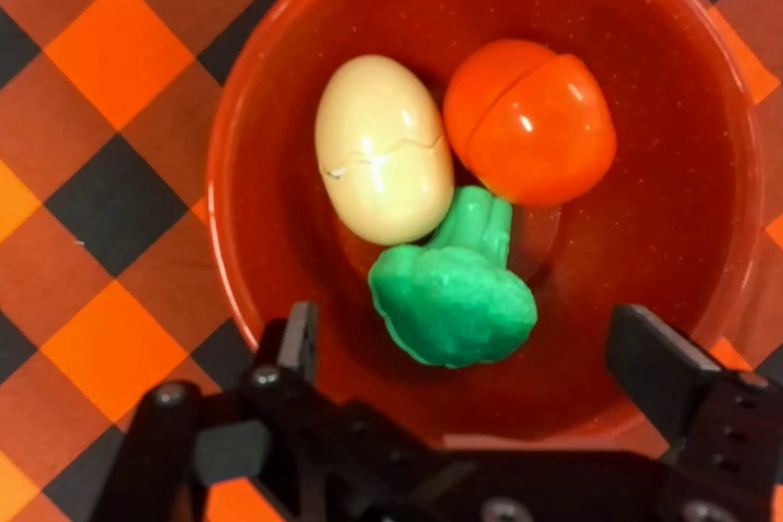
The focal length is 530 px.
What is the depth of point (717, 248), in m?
0.16
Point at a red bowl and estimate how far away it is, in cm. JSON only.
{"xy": [670, 204], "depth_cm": 17.4}
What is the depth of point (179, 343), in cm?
22.1
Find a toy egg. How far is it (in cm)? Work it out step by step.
Pixel: (384, 152)
Edge pixels: (354, 57), (407, 243)
Size in pixels = sqrt((407 - 354)**2 + (243 - 57)**2) = 193 px
Actual size ~ 6.4 cm
Depth = focal length * actual size / size in pixels = 530 * 6.4 / 193 = 17.6 cm
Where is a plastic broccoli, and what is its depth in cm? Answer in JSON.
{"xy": [453, 308], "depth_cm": 16.6}
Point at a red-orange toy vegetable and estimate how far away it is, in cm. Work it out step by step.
Pixel: (536, 124)
Edge pixels: (480, 48), (579, 196)
Size in pixels = sqrt((579 - 480)**2 + (196 - 48)**2) = 178 px
Actual size ~ 5.7 cm
Depth = focal length * actual size / size in pixels = 530 * 5.7 / 178 = 17.0 cm
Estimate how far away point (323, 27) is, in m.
0.17
